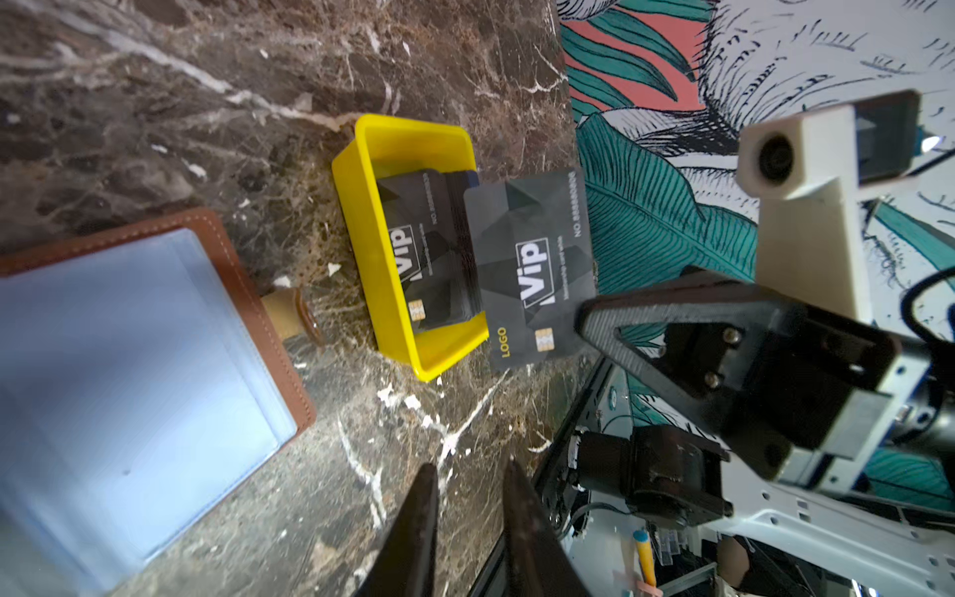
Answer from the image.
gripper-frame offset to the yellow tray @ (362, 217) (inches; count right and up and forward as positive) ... [-2.1, 1.6, 4.3]
